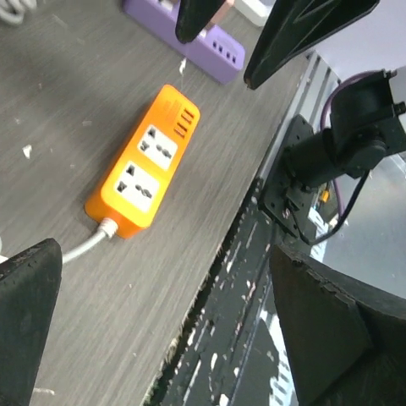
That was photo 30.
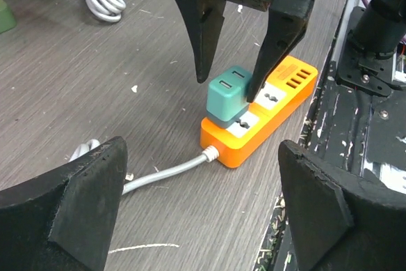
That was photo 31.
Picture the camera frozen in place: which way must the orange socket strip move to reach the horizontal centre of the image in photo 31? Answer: Left.
